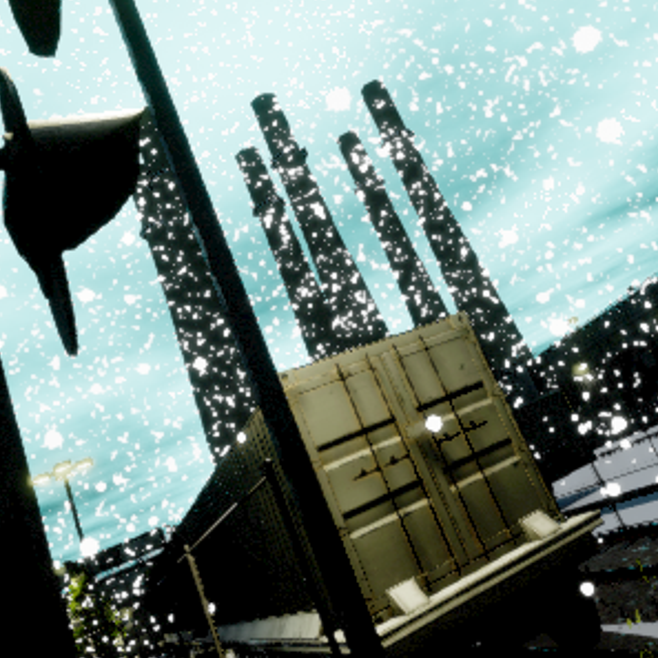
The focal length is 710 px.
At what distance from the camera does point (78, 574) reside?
227 ft

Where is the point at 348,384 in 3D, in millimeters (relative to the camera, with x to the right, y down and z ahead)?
(266, 568, 7962)

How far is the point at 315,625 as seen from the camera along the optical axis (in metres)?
8.48

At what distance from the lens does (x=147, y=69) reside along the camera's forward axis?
6327 mm

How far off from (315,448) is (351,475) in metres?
0.46

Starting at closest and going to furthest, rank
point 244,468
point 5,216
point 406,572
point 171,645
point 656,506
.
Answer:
point 5,216, point 406,572, point 244,468, point 656,506, point 171,645

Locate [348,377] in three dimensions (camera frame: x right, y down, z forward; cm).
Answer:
(27, 50, 799)

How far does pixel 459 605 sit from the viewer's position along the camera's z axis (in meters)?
6.93

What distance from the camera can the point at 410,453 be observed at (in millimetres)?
7861

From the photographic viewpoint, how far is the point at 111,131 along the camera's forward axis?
1.83 m

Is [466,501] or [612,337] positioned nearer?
[466,501]

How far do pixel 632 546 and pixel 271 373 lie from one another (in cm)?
1010

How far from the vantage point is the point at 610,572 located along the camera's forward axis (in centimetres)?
1092

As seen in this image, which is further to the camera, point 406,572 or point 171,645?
point 171,645

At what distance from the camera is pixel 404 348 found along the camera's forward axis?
829 centimetres

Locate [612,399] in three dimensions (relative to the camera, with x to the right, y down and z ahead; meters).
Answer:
(19.99, 4.77, 48.46)

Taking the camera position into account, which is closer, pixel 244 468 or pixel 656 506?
pixel 244 468

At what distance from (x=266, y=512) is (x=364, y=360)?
2962 mm

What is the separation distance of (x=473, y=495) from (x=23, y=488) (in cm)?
723

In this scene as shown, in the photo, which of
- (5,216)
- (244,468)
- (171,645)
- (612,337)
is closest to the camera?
(5,216)

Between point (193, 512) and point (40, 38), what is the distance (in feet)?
50.7

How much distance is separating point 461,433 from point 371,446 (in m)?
1.13

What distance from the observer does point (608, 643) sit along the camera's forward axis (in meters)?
8.75
